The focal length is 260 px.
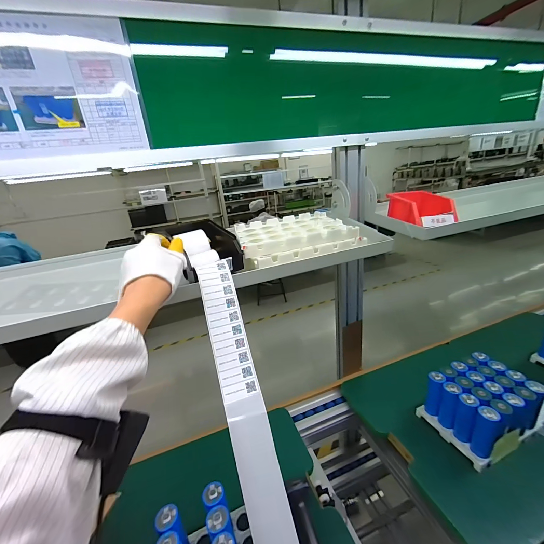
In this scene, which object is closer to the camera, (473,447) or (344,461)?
(473,447)

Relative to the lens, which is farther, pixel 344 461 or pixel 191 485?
pixel 344 461

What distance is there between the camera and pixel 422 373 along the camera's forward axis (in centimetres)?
78.8

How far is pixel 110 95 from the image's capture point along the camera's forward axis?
472 millimetres

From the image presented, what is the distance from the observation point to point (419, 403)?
76.2cm

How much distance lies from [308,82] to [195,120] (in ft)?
2.103

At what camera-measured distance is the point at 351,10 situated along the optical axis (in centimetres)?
60.6

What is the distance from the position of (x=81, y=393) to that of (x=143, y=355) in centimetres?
6.2

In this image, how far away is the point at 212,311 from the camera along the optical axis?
41.1 centimetres

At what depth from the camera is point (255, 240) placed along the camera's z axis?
56.0 centimetres

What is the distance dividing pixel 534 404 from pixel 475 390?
12.5cm

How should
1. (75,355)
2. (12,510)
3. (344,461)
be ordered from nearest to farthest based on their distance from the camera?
(12,510), (75,355), (344,461)

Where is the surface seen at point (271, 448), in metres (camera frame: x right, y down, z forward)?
(-0.001, 0.239, 0.351)

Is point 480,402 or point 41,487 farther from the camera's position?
point 480,402

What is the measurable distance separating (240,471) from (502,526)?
60.5 cm

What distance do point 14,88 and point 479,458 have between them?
1191 millimetres

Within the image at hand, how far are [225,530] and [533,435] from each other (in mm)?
781

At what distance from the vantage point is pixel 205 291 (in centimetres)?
41.3

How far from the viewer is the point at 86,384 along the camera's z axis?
222 millimetres

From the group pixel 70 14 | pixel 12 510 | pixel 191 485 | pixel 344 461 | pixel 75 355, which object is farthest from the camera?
pixel 344 461

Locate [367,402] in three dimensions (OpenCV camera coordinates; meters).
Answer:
(0.300, 0.410, 0.815)

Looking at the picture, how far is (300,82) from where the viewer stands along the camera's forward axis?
139.9cm

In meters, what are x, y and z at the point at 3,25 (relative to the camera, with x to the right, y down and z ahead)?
(-0.418, -0.384, 0.404)
